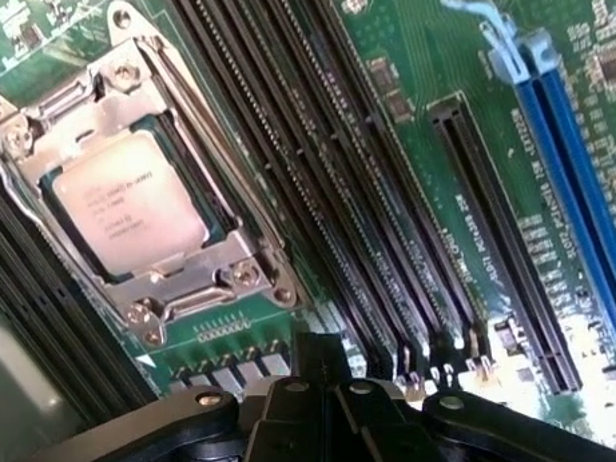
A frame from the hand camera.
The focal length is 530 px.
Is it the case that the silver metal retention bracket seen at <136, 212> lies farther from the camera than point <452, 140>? yes
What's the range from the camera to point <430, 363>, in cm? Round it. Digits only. 16
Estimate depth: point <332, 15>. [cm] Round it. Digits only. 13
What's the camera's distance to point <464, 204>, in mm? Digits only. 145
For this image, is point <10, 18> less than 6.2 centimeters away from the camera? no
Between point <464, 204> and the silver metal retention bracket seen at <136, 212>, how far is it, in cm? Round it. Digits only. 10
